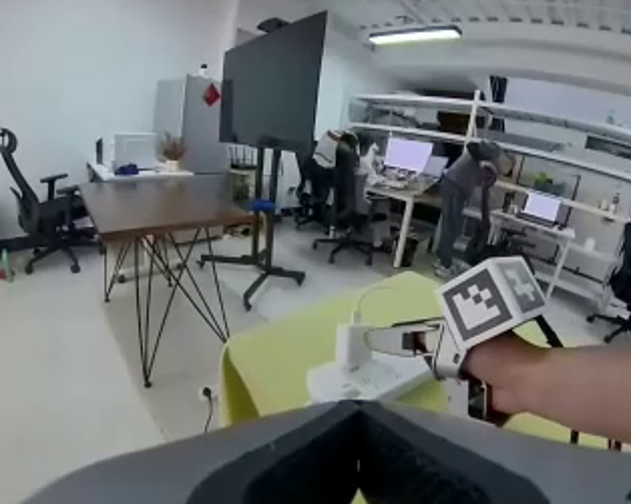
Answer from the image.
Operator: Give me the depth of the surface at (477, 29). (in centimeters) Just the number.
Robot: 282.6
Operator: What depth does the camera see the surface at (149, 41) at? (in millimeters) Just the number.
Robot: 2315
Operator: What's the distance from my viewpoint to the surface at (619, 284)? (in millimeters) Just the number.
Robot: 1807
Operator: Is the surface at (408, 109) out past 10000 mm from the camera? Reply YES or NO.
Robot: NO
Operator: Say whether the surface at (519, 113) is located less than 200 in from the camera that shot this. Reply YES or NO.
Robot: YES
